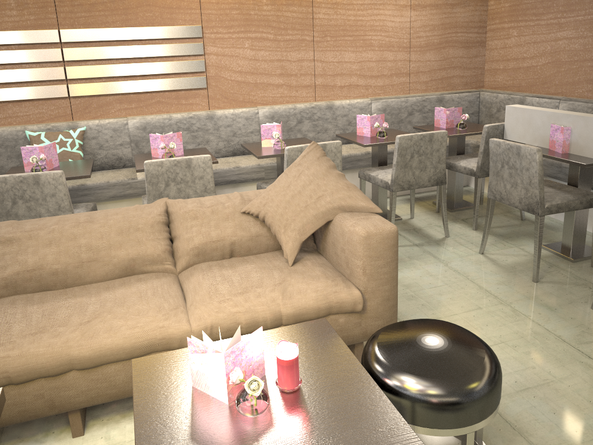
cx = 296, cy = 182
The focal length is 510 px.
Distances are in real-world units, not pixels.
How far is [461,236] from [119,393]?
2.55 m

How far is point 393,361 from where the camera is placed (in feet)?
4.94

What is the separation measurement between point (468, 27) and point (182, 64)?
277cm

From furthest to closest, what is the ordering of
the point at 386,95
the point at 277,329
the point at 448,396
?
the point at 386,95 > the point at 277,329 > the point at 448,396

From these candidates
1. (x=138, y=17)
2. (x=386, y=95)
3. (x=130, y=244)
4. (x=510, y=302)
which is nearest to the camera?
(x=130, y=244)

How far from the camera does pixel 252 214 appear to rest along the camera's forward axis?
2386 mm

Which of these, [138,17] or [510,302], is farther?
[138,17]

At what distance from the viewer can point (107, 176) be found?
12.5 feet

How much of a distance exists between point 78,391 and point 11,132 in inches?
103

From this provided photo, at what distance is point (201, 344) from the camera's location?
1396 millimetres

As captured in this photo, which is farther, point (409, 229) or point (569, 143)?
point (409, 229)

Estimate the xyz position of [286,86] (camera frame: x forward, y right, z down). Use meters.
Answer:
(4.51, -0.09, -0.85)

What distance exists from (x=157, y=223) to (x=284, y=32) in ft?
8.57

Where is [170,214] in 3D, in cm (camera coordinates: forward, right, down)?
(237, -58, 15)

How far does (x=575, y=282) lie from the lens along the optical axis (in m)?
2.86

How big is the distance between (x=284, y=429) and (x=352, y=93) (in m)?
3.78

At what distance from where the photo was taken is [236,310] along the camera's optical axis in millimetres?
1941

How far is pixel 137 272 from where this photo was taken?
2239mm

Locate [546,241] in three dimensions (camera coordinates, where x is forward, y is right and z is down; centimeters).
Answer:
(344, 168, 40)

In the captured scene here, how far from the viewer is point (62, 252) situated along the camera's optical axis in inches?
83.4

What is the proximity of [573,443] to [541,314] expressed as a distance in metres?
0.89

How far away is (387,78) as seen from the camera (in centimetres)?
481
